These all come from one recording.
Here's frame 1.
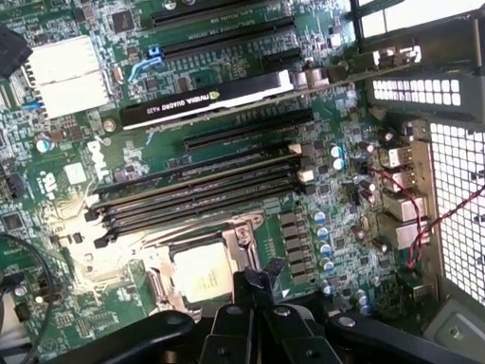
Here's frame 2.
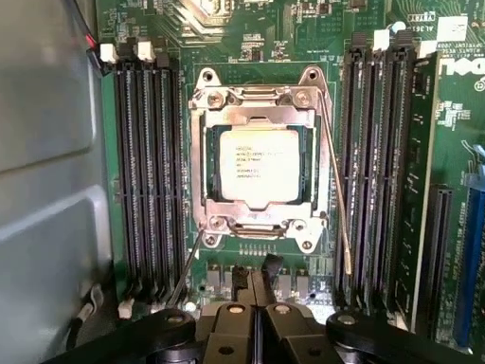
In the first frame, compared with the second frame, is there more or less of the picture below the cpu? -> Less.
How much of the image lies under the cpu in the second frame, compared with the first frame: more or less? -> More.
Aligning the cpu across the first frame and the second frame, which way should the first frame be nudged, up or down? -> Up.
